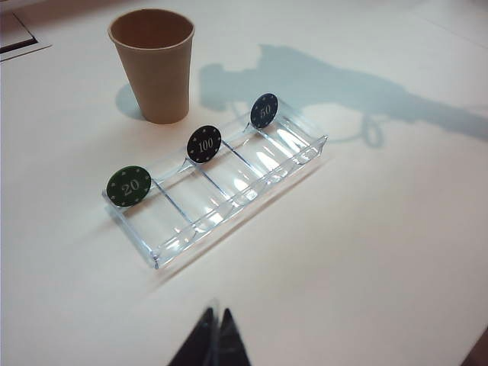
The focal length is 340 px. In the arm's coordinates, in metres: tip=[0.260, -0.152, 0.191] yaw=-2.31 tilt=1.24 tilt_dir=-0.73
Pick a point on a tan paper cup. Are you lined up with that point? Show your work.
Tan paper cup: pixel (155, 64)
Going straight down, the gripper lands: below the picture
Error right in the picture ~ -0.079 m
Error up in the picture ~ 0.247 m
Picture right, in the arm's axes = (cos(yaw), sin(yaw)) = (cos(-2.31), sin(-2.31)) = (-0.674, -0.739)
Picture up, in the arm's axes = (-sin(yaw), cos(yaw)) = (0.739, -0.674)
Move = error right * picture right + error up * picture up = -0.079 * (-0.674, -0.739) + 0.247 * (0.739, -0.674) = (0.236, -0.108) m
New position = tip + move = (0.260, -0.152) + (0.236, -0.108) = (0.496, -0.260) m
Distance to move = sqrt(0.236**2 + (-0.108)**2) = 0.260 m
Lined up (within 0.02 m)? 0.260 >= 0.02, so no
